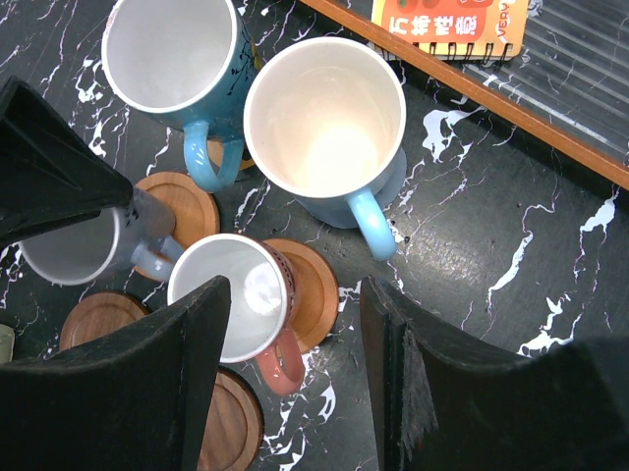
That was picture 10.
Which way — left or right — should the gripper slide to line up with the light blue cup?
right
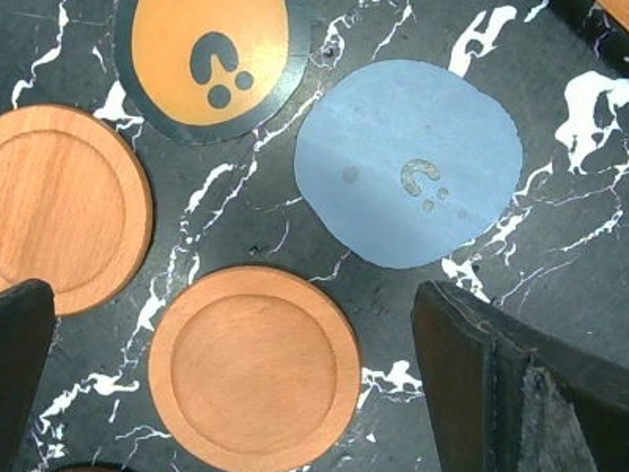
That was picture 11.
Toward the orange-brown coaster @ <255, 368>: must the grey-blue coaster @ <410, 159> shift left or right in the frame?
left
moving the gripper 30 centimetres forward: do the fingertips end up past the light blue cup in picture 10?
yes
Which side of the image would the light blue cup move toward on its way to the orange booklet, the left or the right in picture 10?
right
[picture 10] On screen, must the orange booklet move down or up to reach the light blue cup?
down
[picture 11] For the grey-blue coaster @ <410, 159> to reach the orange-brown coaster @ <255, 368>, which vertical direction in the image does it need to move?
down
